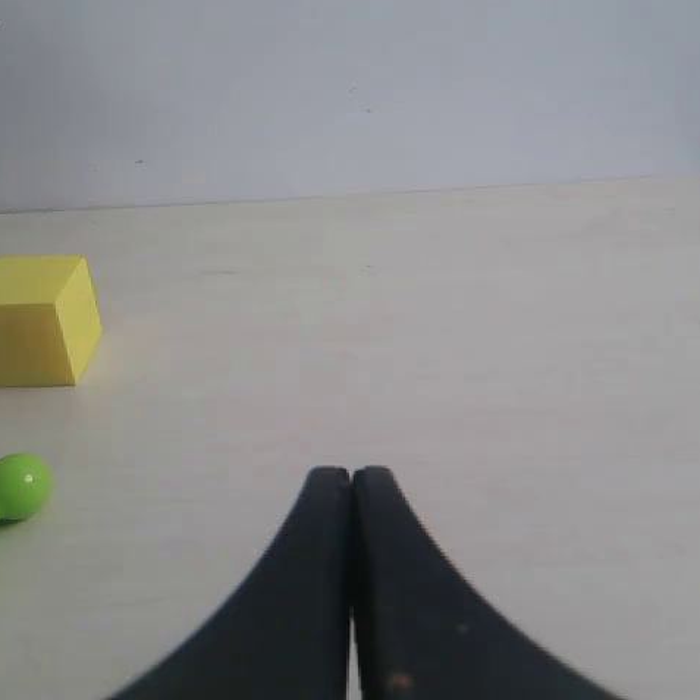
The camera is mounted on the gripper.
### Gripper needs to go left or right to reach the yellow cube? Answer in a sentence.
Compared with the jaws, the yellow cube is off to the left.

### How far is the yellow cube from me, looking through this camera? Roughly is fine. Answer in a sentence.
The yellow cube has a depth from the camera of 412 millimetres.

